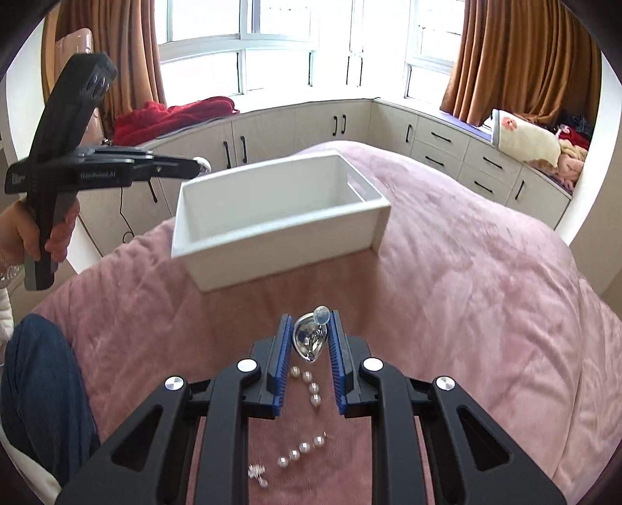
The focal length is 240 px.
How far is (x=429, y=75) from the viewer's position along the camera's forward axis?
1385mm

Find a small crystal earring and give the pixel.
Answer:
[257,473]

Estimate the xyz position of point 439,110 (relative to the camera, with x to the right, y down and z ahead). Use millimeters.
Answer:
(1011, -1168, 1413)

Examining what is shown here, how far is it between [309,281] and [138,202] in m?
0.80

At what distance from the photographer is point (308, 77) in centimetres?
160.7

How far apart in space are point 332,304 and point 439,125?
55.36 inches

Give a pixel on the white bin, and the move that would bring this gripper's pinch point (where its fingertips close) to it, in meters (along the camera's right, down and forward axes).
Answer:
(280, 249), offset (-0.042, -0.048, 0.185)

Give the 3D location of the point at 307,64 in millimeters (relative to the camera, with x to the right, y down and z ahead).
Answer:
(-33, -1620, 1507)

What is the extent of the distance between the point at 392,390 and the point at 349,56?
2.61 metres

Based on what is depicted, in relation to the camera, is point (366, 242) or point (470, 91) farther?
point (470, 91)

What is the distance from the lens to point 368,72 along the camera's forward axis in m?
1.76

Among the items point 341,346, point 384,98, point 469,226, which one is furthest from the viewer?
point 384,98

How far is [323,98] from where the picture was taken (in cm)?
115.0

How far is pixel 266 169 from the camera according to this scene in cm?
38.8

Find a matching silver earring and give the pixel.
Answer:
(311, 338)

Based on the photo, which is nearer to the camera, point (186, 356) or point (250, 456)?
point (250, 456)

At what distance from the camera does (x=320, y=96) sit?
118.3 centimetres

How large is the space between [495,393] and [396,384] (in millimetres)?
273

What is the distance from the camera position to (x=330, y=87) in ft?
5.30

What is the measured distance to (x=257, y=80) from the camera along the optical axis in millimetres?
1352
